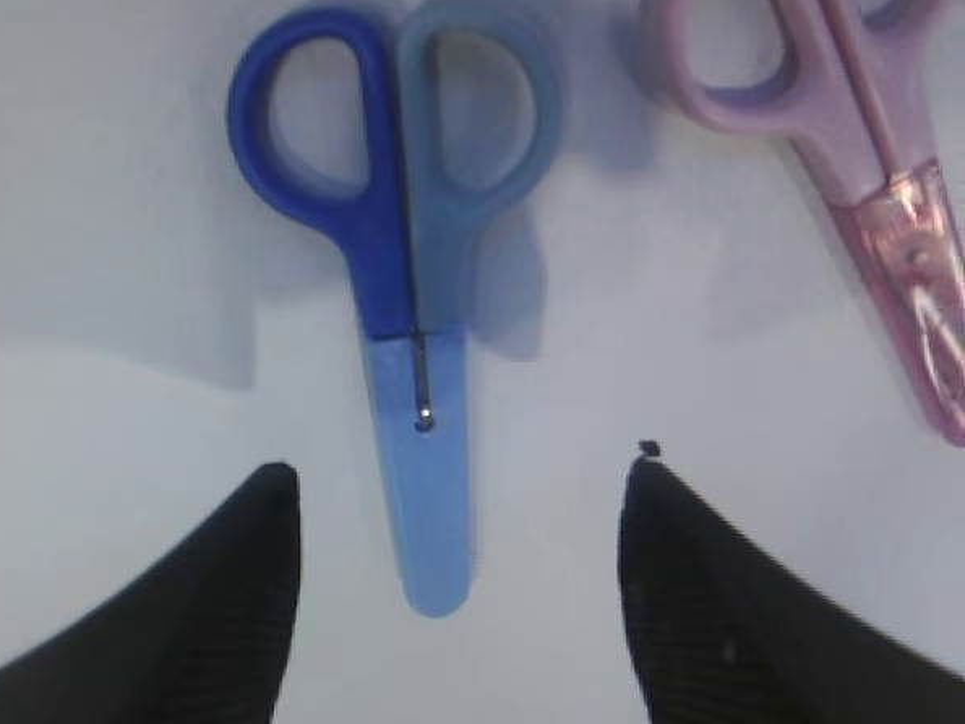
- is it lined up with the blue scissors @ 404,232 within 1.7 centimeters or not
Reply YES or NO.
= NO
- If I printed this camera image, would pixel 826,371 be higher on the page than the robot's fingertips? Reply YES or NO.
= YES
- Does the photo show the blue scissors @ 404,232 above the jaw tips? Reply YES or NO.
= YES
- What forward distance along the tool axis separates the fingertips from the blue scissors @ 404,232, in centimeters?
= 3.4
